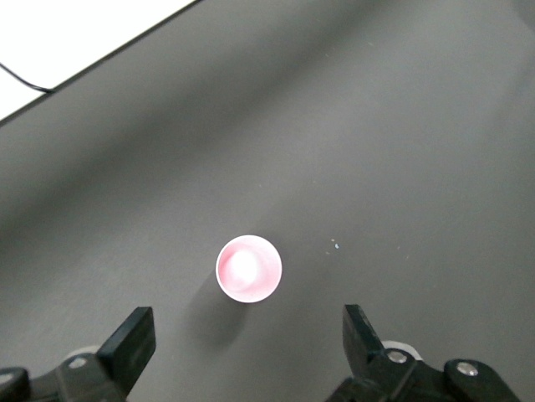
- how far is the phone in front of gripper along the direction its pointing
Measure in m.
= No phone visible.
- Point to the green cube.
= Not in this picture.
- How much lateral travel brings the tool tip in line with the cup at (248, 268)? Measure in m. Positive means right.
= -0.017
